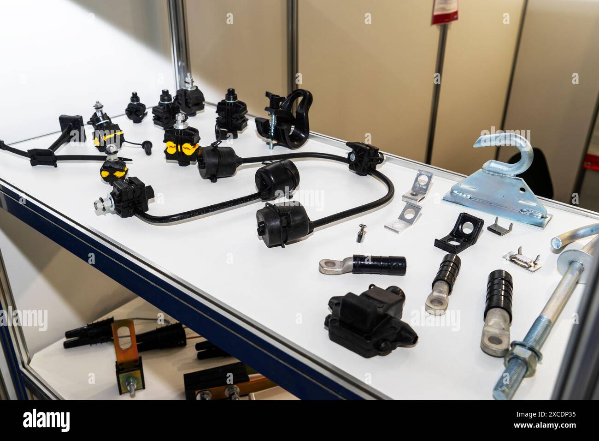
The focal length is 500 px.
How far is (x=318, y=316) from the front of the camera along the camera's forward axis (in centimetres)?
64

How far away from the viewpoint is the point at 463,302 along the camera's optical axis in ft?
2.19

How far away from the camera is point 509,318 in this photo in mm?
614

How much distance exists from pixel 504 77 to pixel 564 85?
1.11 ft

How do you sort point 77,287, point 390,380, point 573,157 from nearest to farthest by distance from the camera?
point 390,380, point 77,287, point 573,157

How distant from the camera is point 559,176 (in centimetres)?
299

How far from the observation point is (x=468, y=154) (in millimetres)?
3082

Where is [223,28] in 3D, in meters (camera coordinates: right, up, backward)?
(-0.24, 0.61, -1.59)

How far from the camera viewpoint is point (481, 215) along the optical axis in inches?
34.9

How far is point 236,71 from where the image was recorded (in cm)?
167

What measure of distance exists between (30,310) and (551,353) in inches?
51.2

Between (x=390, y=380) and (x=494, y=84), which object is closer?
(x=390, y=380)

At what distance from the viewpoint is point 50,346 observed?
1.38 meters

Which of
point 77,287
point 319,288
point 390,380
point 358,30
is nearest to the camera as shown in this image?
point 390,380

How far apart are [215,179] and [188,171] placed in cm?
9

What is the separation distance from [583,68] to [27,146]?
2.82 m

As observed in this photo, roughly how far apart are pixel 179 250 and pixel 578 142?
111 inches

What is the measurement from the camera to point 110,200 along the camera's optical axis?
33.2 inches

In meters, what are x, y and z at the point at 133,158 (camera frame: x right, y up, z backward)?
(-0.36, 0.14, -1.09)

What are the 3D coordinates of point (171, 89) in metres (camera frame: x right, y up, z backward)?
(-0.39, 0.40, -1.53)

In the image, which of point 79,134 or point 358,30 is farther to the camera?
point 358,30

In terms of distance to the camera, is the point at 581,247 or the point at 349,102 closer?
the point at 581,247

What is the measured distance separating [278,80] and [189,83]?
21.7 inches
